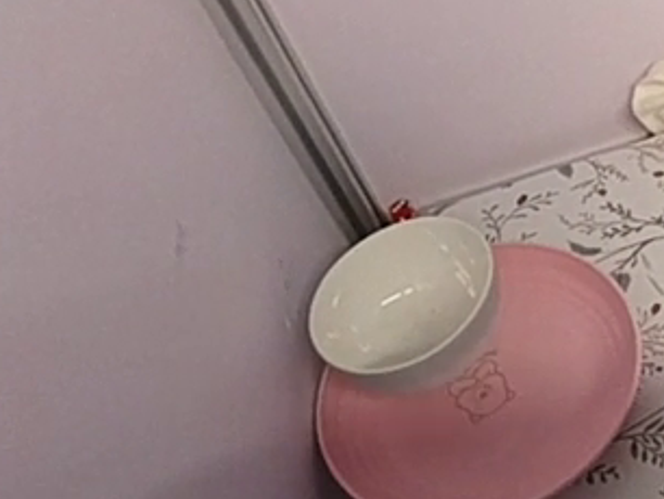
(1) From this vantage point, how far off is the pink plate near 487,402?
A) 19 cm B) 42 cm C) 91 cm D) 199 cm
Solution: B
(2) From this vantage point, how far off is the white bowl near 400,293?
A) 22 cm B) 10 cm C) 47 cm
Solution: C
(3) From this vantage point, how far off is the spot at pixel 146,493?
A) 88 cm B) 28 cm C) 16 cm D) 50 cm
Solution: B
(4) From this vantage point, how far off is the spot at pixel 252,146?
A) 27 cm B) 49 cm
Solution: B
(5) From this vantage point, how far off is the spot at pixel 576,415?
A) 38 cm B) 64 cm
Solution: A
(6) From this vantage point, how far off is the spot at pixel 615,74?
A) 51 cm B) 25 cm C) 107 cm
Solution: A
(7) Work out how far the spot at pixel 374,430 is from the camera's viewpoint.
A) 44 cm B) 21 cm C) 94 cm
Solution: A
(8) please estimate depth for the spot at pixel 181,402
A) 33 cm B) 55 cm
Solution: A
